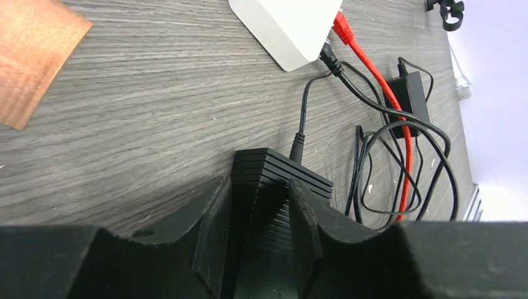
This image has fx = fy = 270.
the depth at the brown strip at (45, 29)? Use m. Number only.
0.092

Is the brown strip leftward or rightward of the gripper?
left

